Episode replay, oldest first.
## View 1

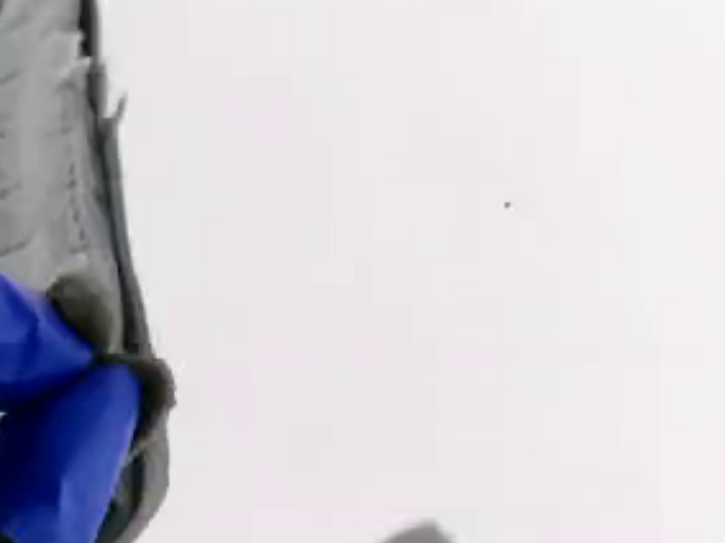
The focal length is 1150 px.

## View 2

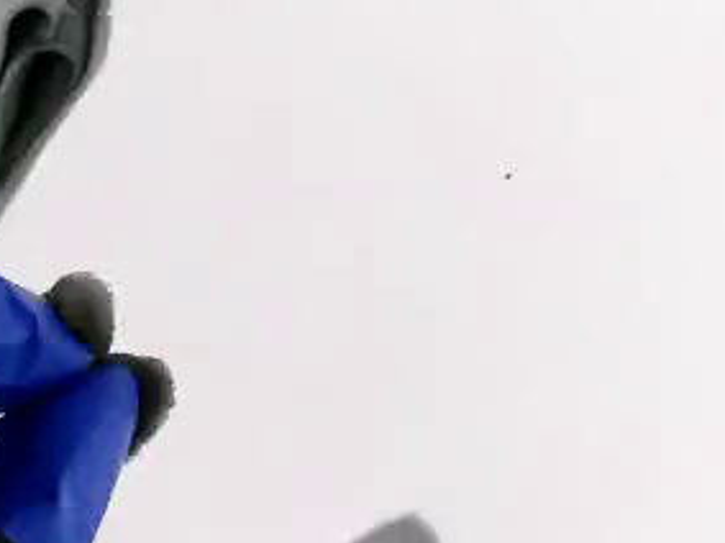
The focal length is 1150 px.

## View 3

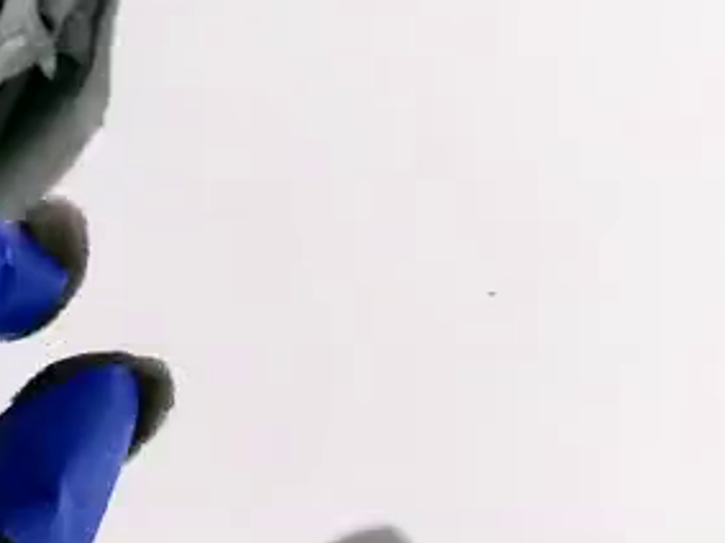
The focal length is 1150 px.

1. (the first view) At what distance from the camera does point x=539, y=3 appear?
~16.4 cm
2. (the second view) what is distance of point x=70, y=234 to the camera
~28.3 cm
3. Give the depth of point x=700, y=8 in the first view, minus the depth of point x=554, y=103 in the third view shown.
-2.9 cm
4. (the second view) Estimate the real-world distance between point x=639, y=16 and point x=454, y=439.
~5.6 cm
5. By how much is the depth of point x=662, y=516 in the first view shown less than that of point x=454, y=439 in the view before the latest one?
2.6 cm
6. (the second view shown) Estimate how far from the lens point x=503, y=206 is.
~15.3 cm
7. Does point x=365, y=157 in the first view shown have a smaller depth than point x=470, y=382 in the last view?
no
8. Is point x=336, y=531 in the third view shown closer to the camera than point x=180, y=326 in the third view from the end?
yes
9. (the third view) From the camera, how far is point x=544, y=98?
~17.1 cm
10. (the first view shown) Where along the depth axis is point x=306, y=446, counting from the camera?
~17.7 cm
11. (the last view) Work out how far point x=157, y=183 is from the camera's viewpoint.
~25.1 cm
